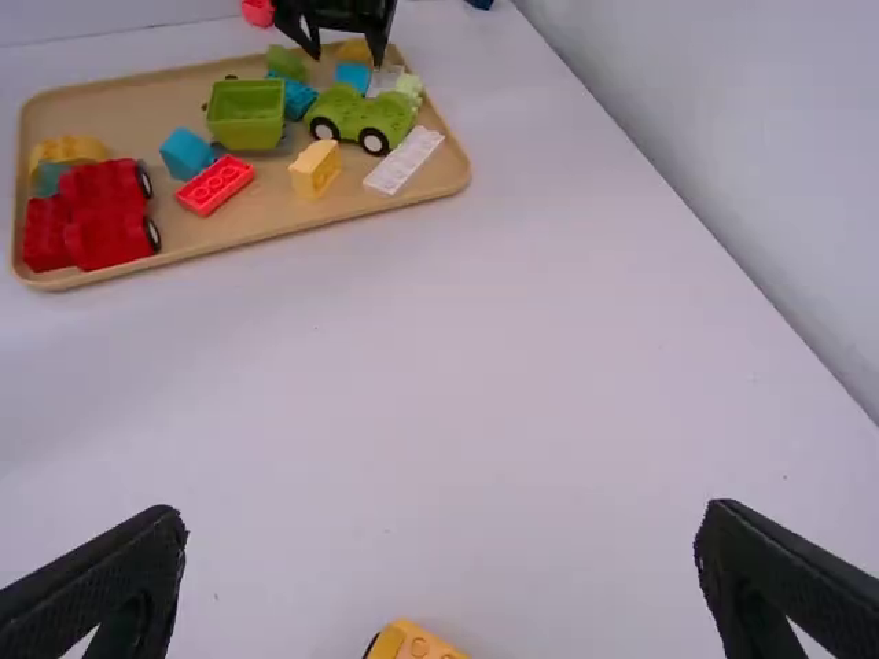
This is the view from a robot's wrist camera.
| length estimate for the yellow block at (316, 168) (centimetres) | 5.6 |
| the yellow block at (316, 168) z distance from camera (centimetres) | 45.1 |
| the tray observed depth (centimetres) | 53.1 |
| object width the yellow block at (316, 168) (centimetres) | 3.4 |
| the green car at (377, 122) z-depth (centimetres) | 49.2 |
